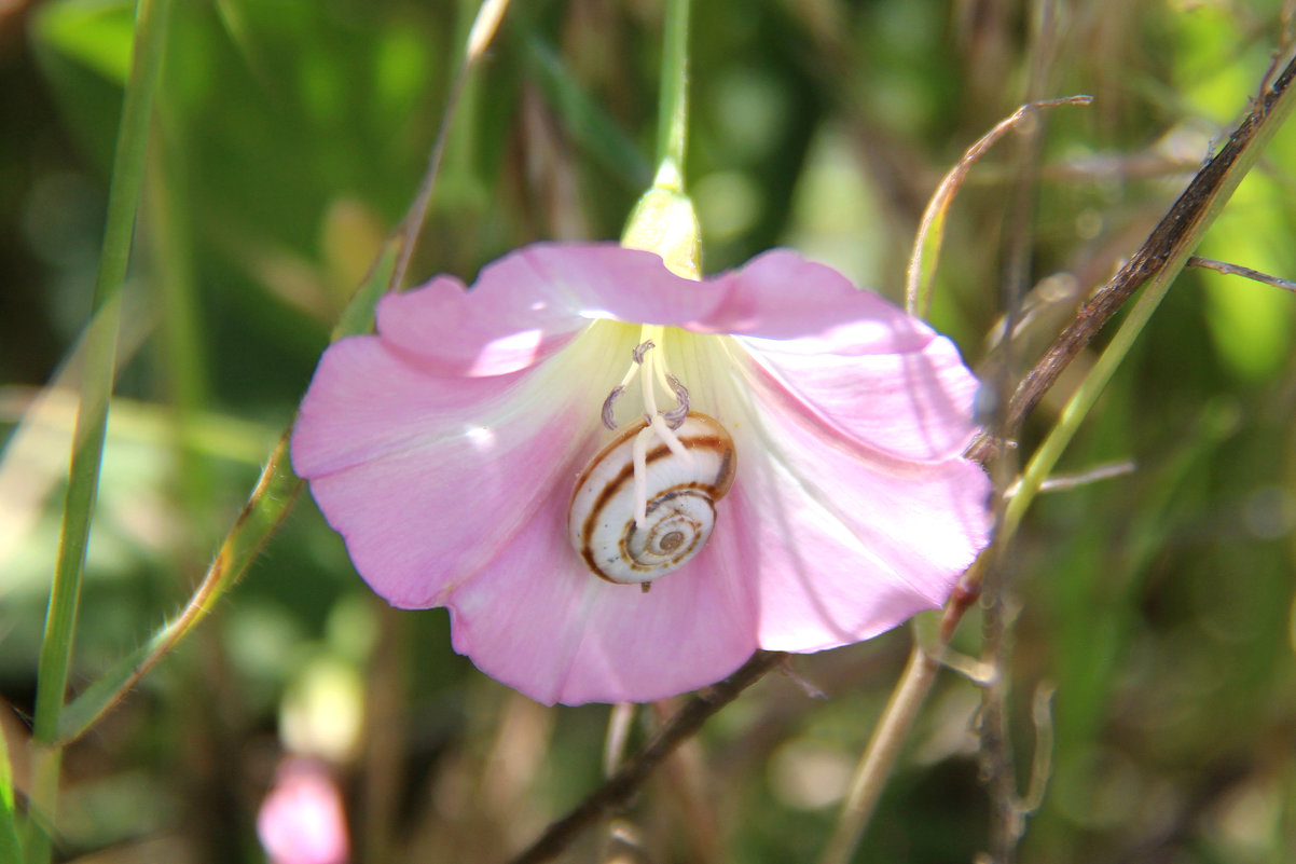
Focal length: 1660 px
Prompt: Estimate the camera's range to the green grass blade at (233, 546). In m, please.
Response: 0.078 metres

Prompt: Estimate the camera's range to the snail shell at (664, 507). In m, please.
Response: 0.083 metres

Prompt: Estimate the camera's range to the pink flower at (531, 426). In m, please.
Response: 0.089 metres

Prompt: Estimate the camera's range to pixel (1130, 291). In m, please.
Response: 0.079 metres

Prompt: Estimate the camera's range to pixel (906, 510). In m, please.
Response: 0.083 metres

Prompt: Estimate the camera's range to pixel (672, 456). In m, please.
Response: 0.084 metres

